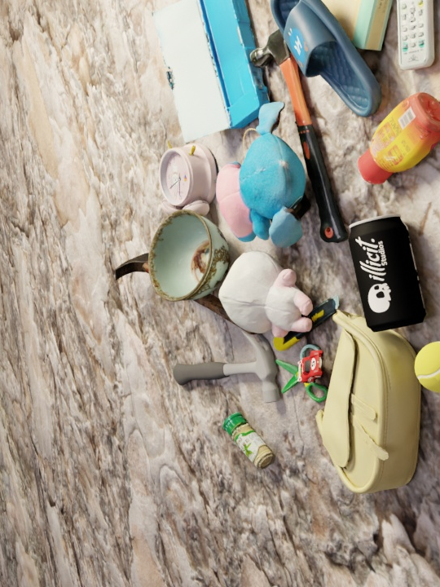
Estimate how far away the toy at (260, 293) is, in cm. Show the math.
Endpoints: (219, 298), (310, 299)
Real size ≈ 14.4 cm
Apparent size = sqrt((310 - 219)^2 + (299 - 298)^2) = 91 px
Focal length ≈ 750 px
Distance from the camera = focal length * real size / apparent size = 750 * 14.4 / 91 = 118.7 cm
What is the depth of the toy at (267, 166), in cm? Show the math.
Endpoints: (274, 101), (279, 247)
Real size ≈ 22.0 cm
Apparent size = sqrt((279 - 274)^2 + (247 - 101)^2) = 146 px
Distance from the camera = focal length * real size / apparent size = 750 * 22.0 / 146 = 113.0 cm
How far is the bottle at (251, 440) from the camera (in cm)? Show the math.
Endpoints: (228, 416), (269, 465)
Real size ≈ 11.1 cm
Apparent size = sqrt((269 - 228)^2 + (465 - 416)^2) = 64 px
Distance from the camera = focal length * real size / apparent size = 750 * 11.1 / 64 = 130.1 cm
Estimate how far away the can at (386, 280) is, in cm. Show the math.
Endpoints: (374, 217), (398, 327)
Real size ≈ 15.0 cm
Apparent size = sqrt((398 - 374)^2 + (327 - 217)^2) = 113 px
Distance from the camera = focal length * real size / apparent size = 750 * 15.0 / 113 = 99.6 cm
